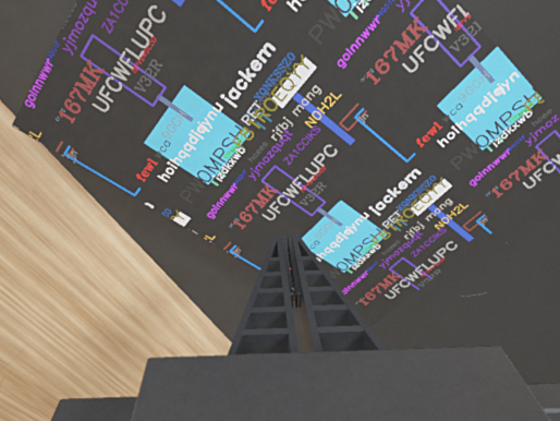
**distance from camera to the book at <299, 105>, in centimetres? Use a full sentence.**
The distance between the lens and the book at <299, 105> is 15.9 cm.

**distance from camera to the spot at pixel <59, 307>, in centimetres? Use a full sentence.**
The distance between the lens and the spot at pixel <59, 307> is 22.4 cm.

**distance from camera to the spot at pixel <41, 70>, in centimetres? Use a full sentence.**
The distance between the lens and the spot at pixel <41, 70> is 14.0 cm.

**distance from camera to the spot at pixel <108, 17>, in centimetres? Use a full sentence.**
The distance between the lens and the spot at pixel <108, 17> is 13.4 cm.

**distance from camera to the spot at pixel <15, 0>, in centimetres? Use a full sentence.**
The distance between the lens and the spot at pixel <15, 0> is 14.1 cm.

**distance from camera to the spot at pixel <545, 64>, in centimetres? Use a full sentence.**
The distance between the lens and the spot at pixel <545, 64> is 18.0 cm.

